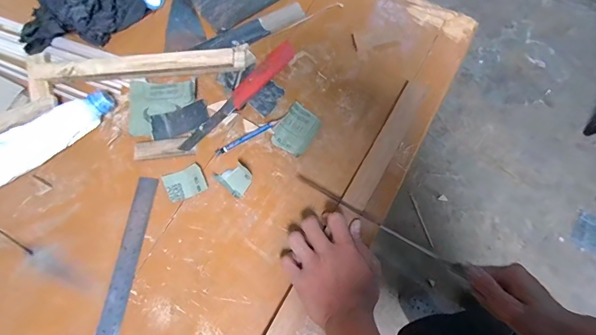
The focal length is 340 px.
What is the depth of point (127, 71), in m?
0.485
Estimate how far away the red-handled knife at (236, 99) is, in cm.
49.0
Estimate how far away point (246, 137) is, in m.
0.472
